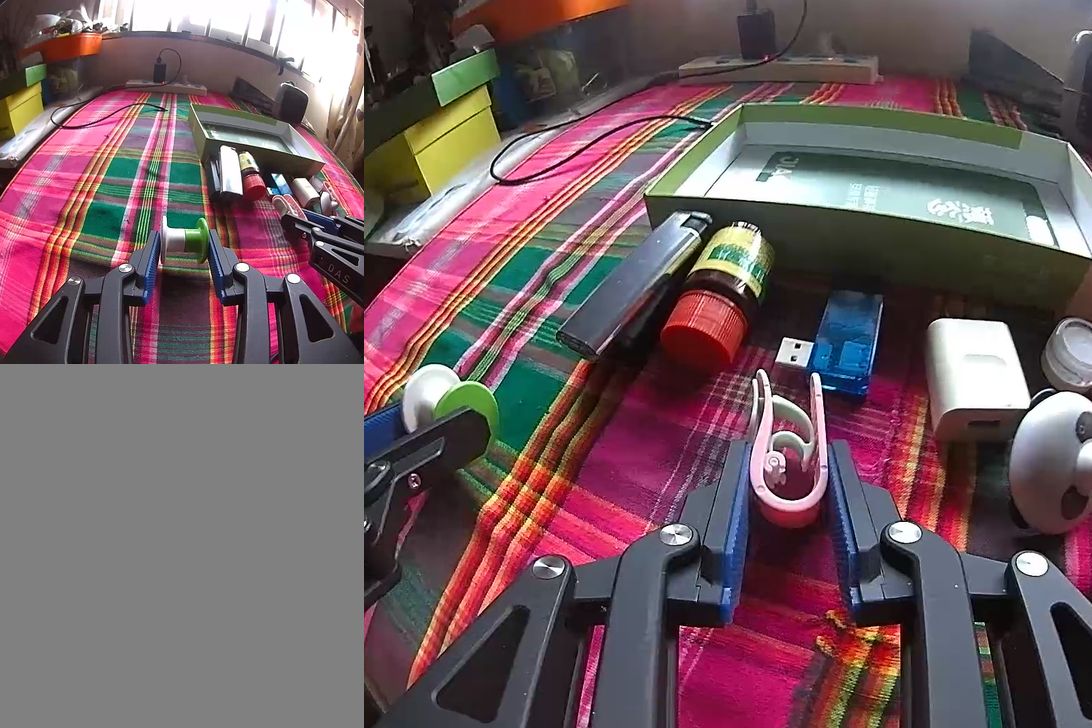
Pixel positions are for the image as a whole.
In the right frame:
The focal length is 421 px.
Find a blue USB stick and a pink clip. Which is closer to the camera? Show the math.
Blue USB stick: pixel (848, 341), depth ≈ 14.6 cm
Pink clip: pixel (788, 470), depth ≈ 11.2 cm
Compare the depths: 11.2 < 14.6
Answer: pink clip
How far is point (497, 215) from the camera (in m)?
0.27
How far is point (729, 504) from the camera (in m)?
0.09
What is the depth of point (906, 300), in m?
0.18
